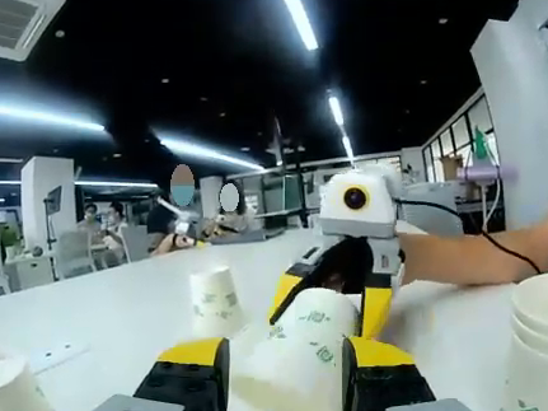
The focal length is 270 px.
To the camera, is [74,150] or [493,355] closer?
[493,355]

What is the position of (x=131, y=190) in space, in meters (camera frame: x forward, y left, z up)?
(4.944, 2.897, 0.333)

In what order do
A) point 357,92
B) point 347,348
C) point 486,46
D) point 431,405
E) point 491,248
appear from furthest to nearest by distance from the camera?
point 357,92 → point 486,46 → point 491,248 → point 347,348 → point 431,405

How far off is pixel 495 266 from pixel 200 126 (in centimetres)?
450.3

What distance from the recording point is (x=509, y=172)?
202.9 centimetres

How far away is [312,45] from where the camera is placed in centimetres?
238.6

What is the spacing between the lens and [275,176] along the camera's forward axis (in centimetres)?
534.0

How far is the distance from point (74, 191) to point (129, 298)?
16.150 feet

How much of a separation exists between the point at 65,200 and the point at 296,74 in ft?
14.282

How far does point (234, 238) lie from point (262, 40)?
86.62 inches

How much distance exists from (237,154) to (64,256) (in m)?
3.874

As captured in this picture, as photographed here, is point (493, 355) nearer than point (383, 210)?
Yes

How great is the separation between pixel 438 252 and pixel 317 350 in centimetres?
24.2

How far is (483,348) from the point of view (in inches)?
6.30

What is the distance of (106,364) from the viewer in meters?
0.218

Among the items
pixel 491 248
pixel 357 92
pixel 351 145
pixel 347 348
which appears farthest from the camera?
pixel 351 145

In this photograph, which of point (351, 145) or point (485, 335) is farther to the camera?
point (351, 145)

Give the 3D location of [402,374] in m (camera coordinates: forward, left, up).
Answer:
(0.068, -0.041, -0.055)

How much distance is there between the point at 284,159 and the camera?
79.67 inches

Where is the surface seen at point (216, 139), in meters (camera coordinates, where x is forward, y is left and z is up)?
(4.809, 1.062, 1.218)

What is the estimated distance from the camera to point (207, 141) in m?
4.845

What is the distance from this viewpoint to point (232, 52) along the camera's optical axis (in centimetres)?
260.0

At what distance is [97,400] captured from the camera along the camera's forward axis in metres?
0.153
